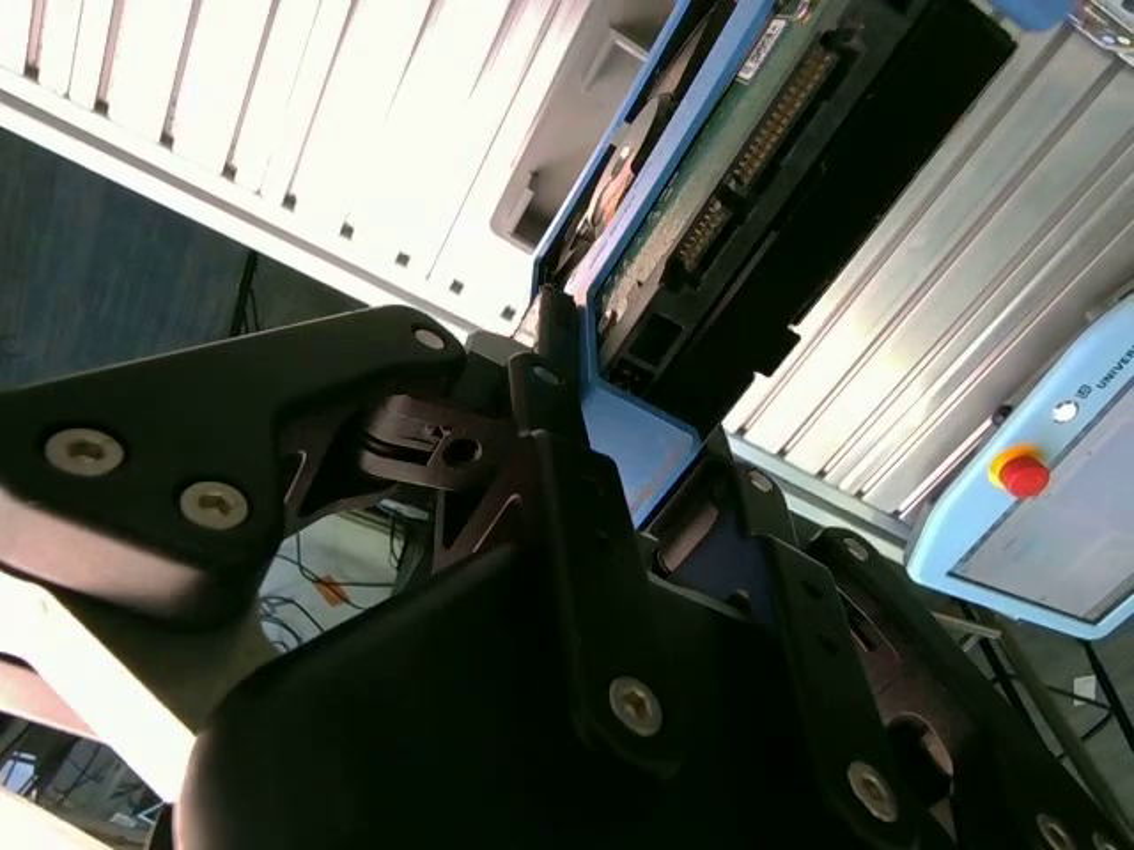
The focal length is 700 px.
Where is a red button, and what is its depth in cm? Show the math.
Position in the image: (1025, 477)
Opposite edges: (1009, 461), (1041, 492)
Span in the image = √((1041 - 1009)² + (492 - 461)²) = 45 px
Actual span ≈ 3.0 cm
Depth = focal length × actual span / span in the image = 700 × 3.0 / 45 = 46.7 cm
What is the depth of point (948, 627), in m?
1.57
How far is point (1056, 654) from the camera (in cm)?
179.0
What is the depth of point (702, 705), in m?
0.08
